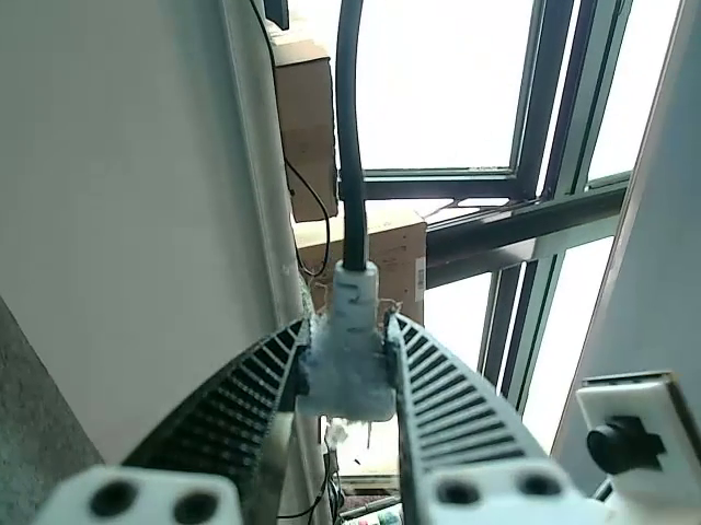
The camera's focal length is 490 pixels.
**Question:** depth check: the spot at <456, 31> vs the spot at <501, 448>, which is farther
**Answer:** the spot at <456, 31>

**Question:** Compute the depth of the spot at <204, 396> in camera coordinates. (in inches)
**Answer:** around 3.8 inches

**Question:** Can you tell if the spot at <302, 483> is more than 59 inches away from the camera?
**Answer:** no

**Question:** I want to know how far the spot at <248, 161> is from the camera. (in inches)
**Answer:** around 16.2 inches

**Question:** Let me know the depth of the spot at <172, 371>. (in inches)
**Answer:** around 21.0 inches

